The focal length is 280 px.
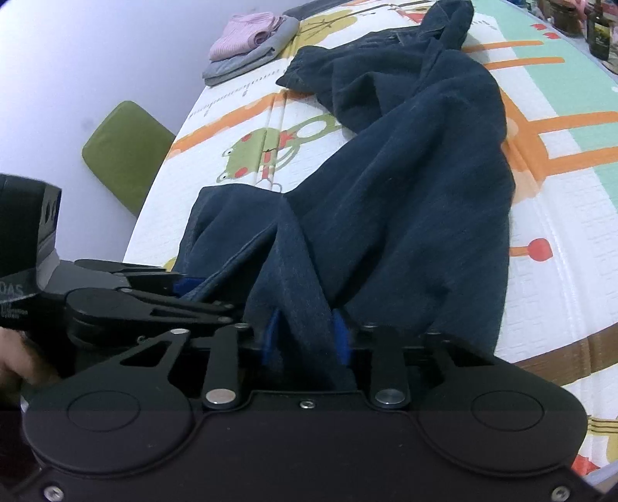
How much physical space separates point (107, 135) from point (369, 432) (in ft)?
4.53

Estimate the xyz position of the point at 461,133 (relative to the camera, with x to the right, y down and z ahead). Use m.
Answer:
(0.121, -0.083, 0.195)

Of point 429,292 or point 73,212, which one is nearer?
point 429,292

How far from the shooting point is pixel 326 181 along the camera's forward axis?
20.1cm

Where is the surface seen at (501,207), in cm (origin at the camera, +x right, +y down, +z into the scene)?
(14.0, -2.3, 17.5)

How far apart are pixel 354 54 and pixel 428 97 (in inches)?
6.21

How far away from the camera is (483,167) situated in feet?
0.60

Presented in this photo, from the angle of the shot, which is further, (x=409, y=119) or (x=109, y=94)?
(x=109, y=94)

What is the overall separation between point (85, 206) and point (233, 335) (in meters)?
1.28

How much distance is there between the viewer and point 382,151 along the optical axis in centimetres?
19.4

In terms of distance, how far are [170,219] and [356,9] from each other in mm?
777

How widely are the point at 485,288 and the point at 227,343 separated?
0.14 m

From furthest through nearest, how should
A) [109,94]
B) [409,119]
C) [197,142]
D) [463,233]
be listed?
[109,94] → [197,142] → [409,119] → [463,233]

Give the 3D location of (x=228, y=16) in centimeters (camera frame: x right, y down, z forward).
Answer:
(-52.0, -145.6, 143.5)

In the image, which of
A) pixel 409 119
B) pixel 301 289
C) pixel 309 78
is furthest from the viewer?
pixel 309 78

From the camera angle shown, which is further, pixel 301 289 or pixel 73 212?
pixel 73 212

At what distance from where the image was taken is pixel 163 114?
1442 millimetres

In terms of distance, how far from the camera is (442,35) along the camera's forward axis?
0.921 feet

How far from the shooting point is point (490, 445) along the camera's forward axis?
0.04 m

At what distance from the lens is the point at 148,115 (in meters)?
1.06

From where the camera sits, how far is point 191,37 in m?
1.49

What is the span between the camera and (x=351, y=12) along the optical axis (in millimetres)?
644

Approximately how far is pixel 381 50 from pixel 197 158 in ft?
1.17
